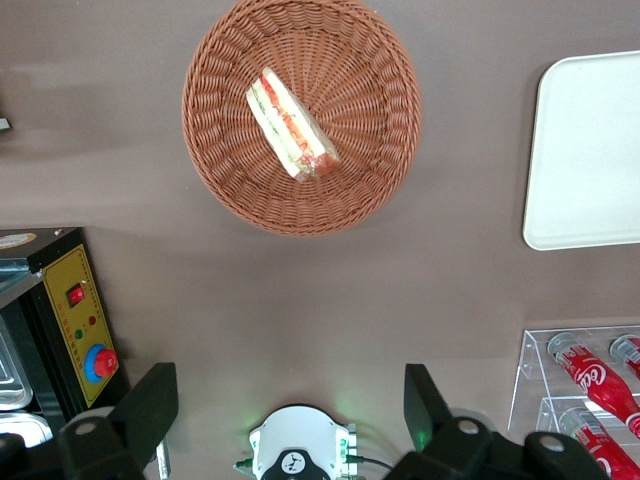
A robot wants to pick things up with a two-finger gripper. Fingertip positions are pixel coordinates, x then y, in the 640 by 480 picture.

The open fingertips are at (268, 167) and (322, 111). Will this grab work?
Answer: Yes

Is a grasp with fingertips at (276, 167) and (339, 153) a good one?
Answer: Yes

